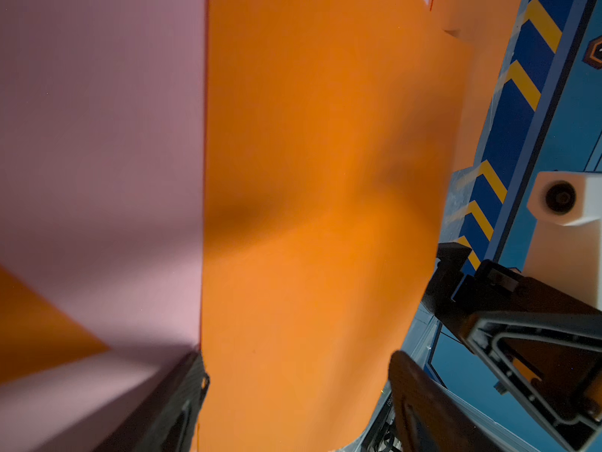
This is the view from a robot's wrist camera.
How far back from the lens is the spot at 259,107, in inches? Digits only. 3.2
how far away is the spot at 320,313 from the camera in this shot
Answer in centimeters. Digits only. 14.5
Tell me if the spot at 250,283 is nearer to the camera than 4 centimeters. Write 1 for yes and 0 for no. 0
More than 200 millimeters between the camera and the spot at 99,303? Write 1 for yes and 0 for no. 0
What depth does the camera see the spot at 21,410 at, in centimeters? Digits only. 6.0
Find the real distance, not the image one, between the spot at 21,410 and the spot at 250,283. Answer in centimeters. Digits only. 6.7
